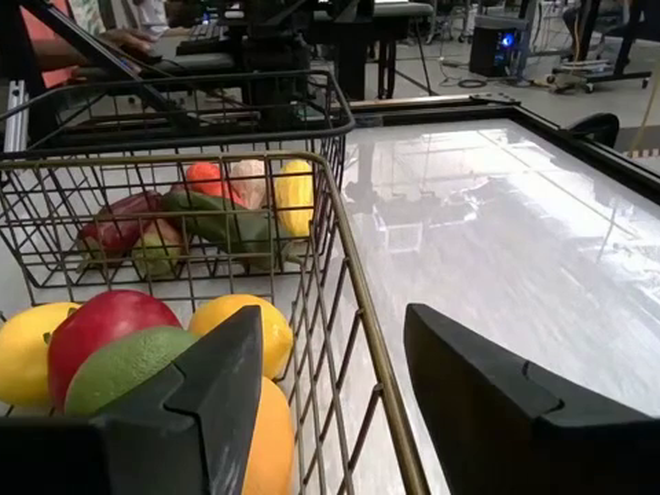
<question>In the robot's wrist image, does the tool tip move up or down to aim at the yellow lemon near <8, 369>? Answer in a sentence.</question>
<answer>The gripper, to aim squarely at the yellow lemon near <8, 369>, must move in the image down.</answer>
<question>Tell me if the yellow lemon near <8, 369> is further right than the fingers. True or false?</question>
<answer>False</answer>
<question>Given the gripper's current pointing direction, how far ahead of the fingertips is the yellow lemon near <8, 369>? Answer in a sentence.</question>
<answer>Along the tool axis, the yellow lemon near <8, 369> sits beyond the tool tip by 3.5 in.</answer>
